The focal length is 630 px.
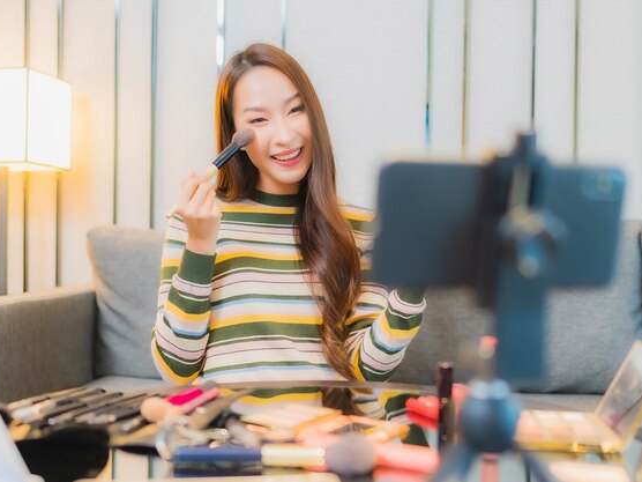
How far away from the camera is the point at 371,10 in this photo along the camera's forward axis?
168cm

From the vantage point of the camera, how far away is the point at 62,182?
1832 millimetres

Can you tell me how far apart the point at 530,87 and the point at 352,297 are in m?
0.90

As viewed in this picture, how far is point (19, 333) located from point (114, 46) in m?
0.90

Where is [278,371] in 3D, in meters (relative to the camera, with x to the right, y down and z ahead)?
(-0.07, 0.20, 0.98)

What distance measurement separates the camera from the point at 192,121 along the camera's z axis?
176 cm

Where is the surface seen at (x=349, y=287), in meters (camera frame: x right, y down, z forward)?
(0.05, 0.08, 1.07)

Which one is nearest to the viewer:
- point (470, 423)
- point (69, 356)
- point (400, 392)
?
point (470, 423)

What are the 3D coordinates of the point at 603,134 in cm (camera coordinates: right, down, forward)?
(72, -27, 161)

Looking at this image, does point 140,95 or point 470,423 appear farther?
point 140,95

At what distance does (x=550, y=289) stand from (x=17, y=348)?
47.7 inches

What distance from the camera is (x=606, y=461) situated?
57 cm

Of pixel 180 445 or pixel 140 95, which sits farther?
pixel 140 95

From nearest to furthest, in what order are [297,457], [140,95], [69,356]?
[297,457] → [69,356] → [140,95]

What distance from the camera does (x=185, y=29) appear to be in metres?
1.76

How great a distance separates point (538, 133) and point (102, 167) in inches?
64.8

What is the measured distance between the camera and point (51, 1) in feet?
6.03

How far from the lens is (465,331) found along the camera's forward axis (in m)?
1.42

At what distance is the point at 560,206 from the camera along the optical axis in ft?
1.24

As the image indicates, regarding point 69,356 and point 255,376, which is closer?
point 255,376

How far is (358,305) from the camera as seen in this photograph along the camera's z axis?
43.0 inches

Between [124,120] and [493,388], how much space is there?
1.64 meters

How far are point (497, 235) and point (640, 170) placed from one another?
144 centimetres
